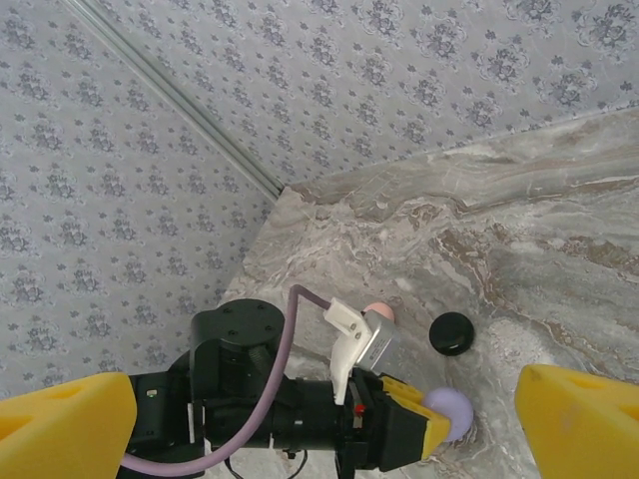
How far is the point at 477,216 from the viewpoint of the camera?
0.514 m

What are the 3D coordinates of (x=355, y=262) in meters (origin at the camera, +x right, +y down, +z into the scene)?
(0.054, 0.038, 0.616)

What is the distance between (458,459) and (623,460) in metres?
0.348

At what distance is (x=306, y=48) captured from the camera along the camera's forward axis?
615 millimetres

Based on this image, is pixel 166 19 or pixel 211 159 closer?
pixel 166 19

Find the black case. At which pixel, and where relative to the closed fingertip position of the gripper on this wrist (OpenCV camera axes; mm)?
(451, 332), offset (139, 65, 324)

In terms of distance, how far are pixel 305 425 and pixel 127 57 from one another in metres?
0.793

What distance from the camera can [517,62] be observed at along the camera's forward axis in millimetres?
498

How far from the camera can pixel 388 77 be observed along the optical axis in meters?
0.596

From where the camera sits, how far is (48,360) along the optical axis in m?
0.662

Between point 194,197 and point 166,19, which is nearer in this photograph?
point 166,19

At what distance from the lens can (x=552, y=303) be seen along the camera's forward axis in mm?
386

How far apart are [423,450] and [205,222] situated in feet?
2.297

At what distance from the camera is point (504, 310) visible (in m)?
0.414

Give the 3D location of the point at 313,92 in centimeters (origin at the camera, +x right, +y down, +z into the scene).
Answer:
(-1.5, -25.9, 68.8)

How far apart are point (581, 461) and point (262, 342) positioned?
21.4 cm

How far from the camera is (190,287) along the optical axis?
843mm

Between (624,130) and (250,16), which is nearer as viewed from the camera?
(624,130)

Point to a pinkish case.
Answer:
[381,309]
